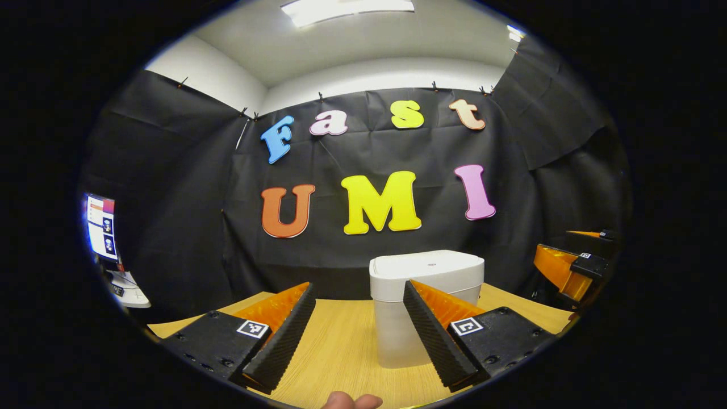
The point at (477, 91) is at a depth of 794 mm.
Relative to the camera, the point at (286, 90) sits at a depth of 1210 mm.
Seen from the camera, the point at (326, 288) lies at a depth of 697 mm.
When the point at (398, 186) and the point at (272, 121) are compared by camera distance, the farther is the point at (272, 121).
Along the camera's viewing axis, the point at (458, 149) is 768 mm out.
